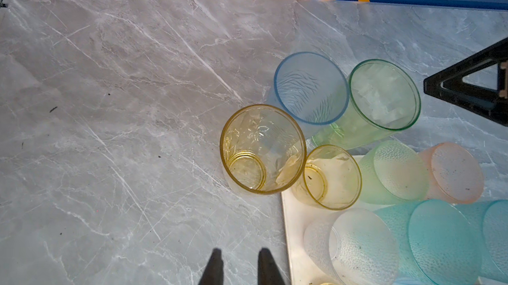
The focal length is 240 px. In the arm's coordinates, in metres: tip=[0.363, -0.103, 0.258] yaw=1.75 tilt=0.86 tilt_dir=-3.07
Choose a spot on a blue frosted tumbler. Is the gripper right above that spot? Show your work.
Blue frosted tumbler: pixel (440, 252)
Going straight down, the gripper lands at: (217, 241)
Gap right in the image ~ 0.215 m
Gap up in the image ~ -0.007 m
Image right, in the arm's axes = (cos(yaw), sin(yaw)) = (cos(1.75), sin(1.75)) = (-0.178, 0.984)
Image up, in the arm's axes = (-sin(yaw), cos(yaw)) = (-0.984, -0.178)
Move = gap right * image right + gap up * image up = 0.215 * (-0.178, 0.984) + (-0.007) * (-0.984, -0.178) = (-0.031, 0.213) m
Target = tip + move = (0.363, -0.103) + (-0.031, 0.213) = (0.332, 0.110) m
Distance to move = sqrt((-0.031)**2 + 0.213**2) = 0.215 m
Lined up (within 0.02 m)? 0.215 >= 0.02, so no
